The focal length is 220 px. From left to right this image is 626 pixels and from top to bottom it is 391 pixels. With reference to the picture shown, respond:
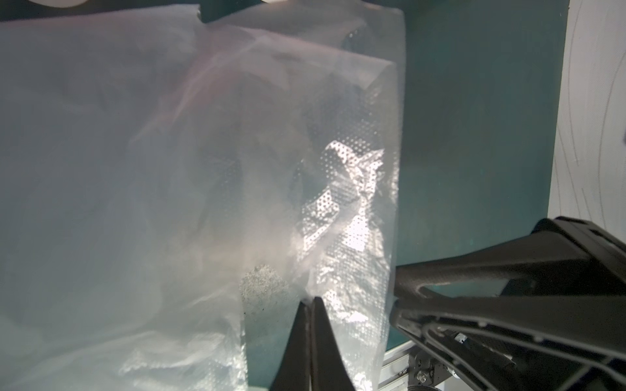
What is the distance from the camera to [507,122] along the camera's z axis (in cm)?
32.9

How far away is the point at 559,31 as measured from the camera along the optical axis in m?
0.36

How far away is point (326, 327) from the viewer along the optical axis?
7.6 centimetres

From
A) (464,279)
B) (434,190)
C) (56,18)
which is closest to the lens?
(464,279)

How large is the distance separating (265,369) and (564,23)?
0.66m

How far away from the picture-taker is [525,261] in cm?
10.5

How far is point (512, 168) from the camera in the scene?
1.138 feet

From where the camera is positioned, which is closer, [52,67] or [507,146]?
[52,67]

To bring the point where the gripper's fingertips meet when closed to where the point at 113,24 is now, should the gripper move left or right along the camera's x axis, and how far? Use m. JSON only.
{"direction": "left", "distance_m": 0.129}

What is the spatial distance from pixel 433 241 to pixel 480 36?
261 millimetres

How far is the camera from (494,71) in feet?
1.00

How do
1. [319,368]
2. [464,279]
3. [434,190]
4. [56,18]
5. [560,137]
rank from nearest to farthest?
[319,368] < [464,279] < [56,18] < [434,190] < [560,137]

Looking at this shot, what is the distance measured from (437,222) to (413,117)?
134 mm

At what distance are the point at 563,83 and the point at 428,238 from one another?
15.60 inches

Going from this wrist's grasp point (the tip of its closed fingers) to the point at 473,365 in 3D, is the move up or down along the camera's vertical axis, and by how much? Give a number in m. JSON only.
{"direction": "down", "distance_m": 0.027}

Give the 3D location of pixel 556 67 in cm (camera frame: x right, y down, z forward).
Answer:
(41.9, -19.4, 37.0)

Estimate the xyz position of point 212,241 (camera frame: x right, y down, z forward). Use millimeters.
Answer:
(-83, 41, 186)

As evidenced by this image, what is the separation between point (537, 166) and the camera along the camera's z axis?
377 mm

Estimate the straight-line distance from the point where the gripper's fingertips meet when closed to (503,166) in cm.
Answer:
39.4

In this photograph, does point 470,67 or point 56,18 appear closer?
point 56,18

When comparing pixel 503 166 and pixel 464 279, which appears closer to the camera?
pixel 464 279

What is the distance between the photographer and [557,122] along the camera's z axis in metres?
0.40

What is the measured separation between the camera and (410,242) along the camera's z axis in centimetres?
27.7

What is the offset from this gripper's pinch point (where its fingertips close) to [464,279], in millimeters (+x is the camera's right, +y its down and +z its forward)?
(77, -9, 13)

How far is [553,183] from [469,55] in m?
0.32

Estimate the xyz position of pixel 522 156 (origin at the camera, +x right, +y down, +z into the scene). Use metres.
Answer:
(0.345, -0.051, 0.355)

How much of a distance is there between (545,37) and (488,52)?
153mm
